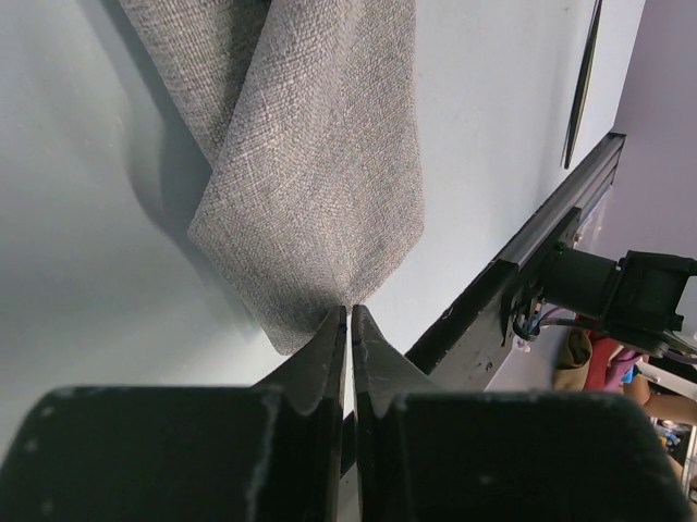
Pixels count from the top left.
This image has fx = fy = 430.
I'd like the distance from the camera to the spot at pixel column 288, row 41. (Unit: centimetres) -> 9.6
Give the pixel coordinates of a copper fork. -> no copper fork visible
